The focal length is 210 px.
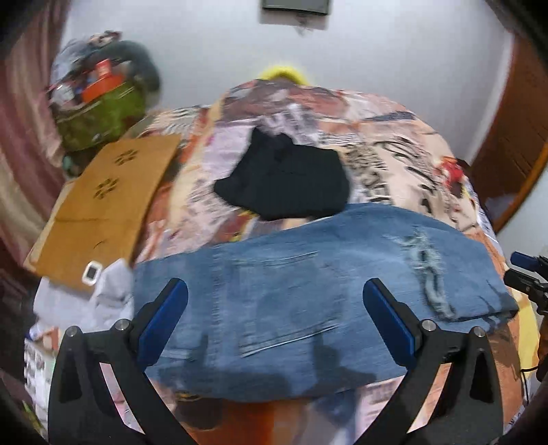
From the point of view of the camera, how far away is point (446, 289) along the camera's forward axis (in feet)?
0.572

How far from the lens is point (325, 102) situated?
59.3 centimetres

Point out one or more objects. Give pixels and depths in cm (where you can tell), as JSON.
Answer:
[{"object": "brown cardboard sheet", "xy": [102, 202], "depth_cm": 38.6}, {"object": "folded black garment", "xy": [284, 181], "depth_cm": 43.0}, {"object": "printed bedspread", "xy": [393, 154], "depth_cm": 40.4}, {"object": "green bag", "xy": [99, 119]}, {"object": "wooden door", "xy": [514, 136]}]

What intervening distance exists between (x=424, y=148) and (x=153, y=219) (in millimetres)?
747

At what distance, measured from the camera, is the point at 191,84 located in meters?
1.145

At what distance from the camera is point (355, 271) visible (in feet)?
0.727

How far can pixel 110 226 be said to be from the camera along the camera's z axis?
1.146ft

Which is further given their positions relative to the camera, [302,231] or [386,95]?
[386,95]

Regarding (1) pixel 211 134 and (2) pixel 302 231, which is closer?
(2) pixel 302 231

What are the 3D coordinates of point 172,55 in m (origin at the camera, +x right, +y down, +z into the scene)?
(-0.680, -1.105, 0.947)

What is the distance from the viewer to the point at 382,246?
0.787 feet

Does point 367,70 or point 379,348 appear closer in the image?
point 379,348

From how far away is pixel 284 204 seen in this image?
391 millimetres

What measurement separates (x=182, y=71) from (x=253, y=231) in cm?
137.8

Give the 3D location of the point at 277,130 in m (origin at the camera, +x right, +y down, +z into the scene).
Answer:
(0.007, -0.254, 0.549)

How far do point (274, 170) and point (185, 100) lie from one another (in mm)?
1274

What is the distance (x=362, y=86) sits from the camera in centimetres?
119.2

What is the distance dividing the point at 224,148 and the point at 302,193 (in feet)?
0.728
